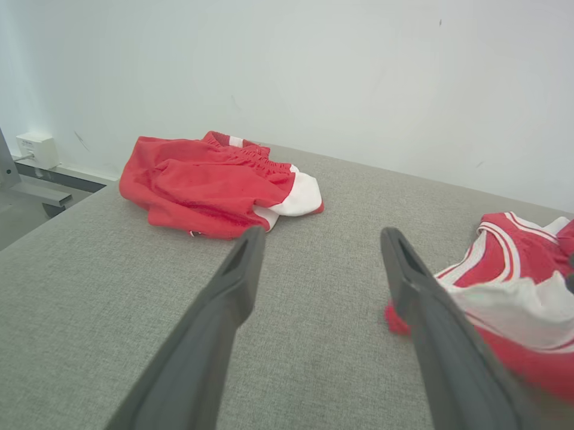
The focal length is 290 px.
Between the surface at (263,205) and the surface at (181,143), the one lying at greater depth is the surface at (181,143).
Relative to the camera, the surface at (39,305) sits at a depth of 21.9 cm.
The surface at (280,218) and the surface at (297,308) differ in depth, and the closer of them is the surface at (297,308).
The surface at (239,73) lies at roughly 66.2 cm from the camera.
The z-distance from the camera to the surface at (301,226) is 30.2 cm.
